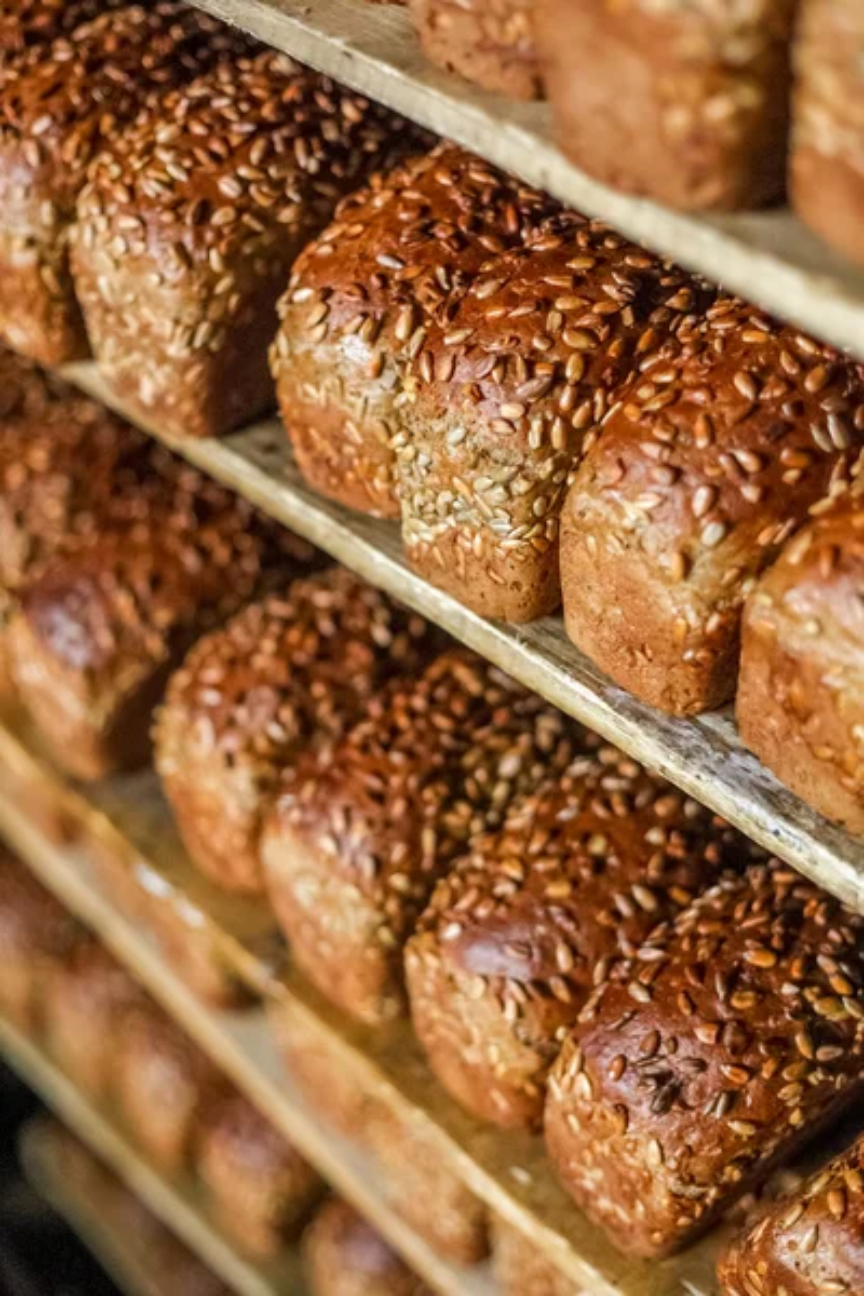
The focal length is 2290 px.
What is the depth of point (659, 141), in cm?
71.2
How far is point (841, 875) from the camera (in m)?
0.789
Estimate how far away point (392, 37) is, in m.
0.819
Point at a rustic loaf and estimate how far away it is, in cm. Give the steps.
Pixel: (523, 409)
Endpoints: (441, 586), (601, 227)
Size in the image = sqrt((601 - 441)^2 + (586 - 227)^2) = 393 px
Actual size: about 15.0 cm
Depth = focal length * actual size / size in the image = 2290 * 15.0 / 393 = 87.4 cm
